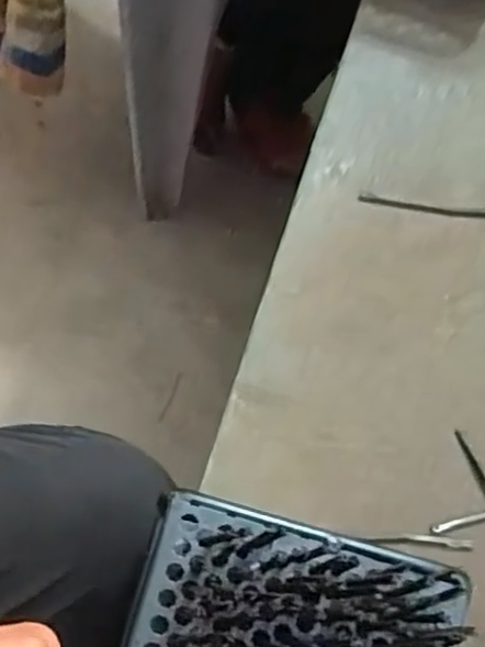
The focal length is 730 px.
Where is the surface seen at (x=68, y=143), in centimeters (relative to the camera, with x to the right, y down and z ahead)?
(-27.5, -27.8, 117.6)

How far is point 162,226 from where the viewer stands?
1.143 metres

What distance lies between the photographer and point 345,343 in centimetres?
45.6

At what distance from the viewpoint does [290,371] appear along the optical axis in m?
0.446

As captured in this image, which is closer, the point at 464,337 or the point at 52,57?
the point at 464,337

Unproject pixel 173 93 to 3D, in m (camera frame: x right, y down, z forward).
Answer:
(-0.095, -0.300, 1.028)

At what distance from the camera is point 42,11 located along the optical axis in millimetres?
763

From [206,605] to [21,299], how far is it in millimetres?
845

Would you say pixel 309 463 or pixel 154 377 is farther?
pixel 154 377

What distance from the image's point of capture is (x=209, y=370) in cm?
100.8

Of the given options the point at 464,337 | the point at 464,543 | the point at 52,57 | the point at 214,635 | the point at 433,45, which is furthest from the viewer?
the point at 52,57

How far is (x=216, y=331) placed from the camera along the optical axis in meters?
1.020

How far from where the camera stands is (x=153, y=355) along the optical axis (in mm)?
1031

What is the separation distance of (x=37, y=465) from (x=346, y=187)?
0.861 ft

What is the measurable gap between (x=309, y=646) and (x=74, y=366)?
777mm

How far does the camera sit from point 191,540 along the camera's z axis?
316 mm

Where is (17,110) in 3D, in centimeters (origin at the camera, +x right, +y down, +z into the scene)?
(-35.5, -32.9, 117.2)

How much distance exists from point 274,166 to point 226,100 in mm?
130

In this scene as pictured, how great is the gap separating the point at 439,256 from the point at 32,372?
687mm

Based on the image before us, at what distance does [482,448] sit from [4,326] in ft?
2.561

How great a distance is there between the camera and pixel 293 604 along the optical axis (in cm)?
31.0

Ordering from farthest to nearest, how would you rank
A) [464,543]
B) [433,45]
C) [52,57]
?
[52,57] → [433,45] → [464,543]

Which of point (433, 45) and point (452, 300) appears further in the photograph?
point (433, 45)
